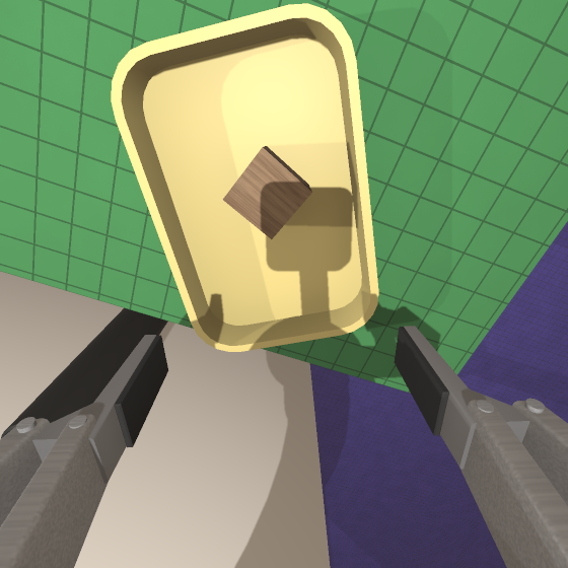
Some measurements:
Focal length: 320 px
**Is the camera more than 0.4 m away from the tray at (208, 140)? Write 1 for yes and 0 for no.**
0

**Figure out whether the spot at (450, 113) or the spot at (392, 309) is nearer the camera.**
The spot at (450, 113).

**how much further is the spot at (52, 188) than the spot at (352, 105) from the cam**
0.064 m.

